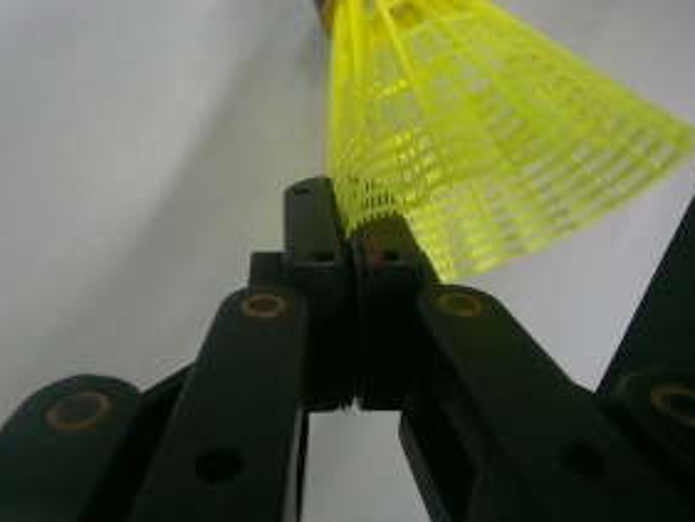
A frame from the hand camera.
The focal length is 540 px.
Q: Check if pixel <570, 258> is closer to camera than pixel <95, 25>. Reply YES or NO.
A: NO
Q: What is the range offset of pixel <139, 159> behind pixel <90, 493>?
A: Pixel <139, 159> is 77 millimeters farther back.
Q: Which is farther out, pixel <265, 394> or pixel <87, 362>?
A: My answer is pixel <87, 362>.
Q: Looking at this photo, what's the depth of pixel <649, 137>?
A: 94 millimeters.
Q: How much distance lies between pixel <265, 394> and pixel <95, 25>, point to point?
A: 105 millimeters
